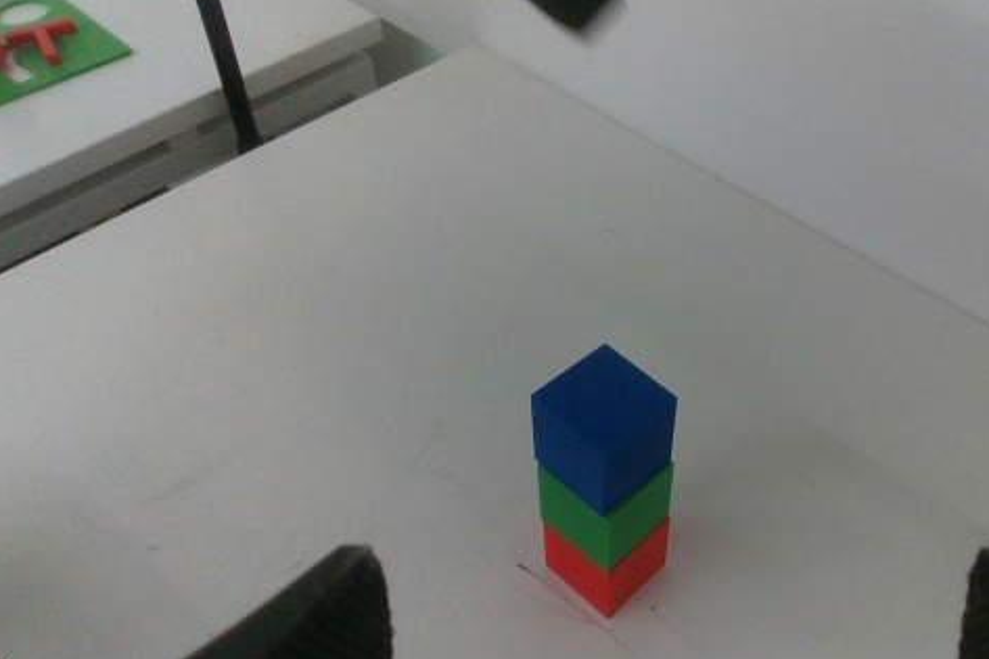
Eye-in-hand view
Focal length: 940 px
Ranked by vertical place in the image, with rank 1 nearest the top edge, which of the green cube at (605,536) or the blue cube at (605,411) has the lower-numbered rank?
the blue cube

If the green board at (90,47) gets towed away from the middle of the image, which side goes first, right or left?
left

